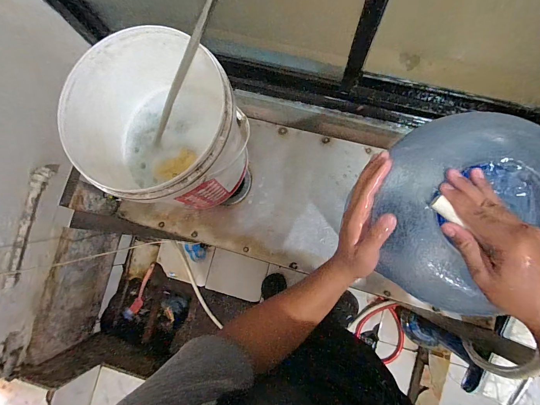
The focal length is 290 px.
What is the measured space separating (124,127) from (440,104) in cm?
74.2

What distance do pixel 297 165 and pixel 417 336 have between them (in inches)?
41.07

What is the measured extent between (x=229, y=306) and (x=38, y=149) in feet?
3.373

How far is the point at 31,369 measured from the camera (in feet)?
3.328

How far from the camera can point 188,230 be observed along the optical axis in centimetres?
75.9

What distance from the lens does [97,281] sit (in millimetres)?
1260

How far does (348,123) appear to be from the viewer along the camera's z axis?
0.807 m

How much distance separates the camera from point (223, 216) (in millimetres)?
764

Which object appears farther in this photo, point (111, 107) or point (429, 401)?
point (429, 401)

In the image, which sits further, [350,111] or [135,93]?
[350,111]

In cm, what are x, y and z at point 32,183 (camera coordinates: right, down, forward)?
(-76.3, -5.9, 90.9)

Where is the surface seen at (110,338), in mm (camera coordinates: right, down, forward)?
(-807, 690, 1407)

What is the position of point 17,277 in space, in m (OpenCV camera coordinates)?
(-0.816, 0.243, 0.902)

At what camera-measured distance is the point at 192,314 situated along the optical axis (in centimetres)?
139.7

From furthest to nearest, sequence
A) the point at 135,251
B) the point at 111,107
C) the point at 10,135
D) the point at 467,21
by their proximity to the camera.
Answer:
1. the point at 135,251
2. the point at 10,135
3. the point at 467,21
4. the point at 111,107

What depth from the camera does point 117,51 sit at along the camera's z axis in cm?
55.6

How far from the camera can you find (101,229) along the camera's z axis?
122.0cm

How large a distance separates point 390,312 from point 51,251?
4.677 feet

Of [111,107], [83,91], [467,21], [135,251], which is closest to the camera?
[83,91]

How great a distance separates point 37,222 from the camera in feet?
3.053

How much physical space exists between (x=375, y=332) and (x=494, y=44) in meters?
1.176

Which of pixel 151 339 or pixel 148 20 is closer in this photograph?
pixel 148 20

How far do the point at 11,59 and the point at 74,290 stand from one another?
2.750ft
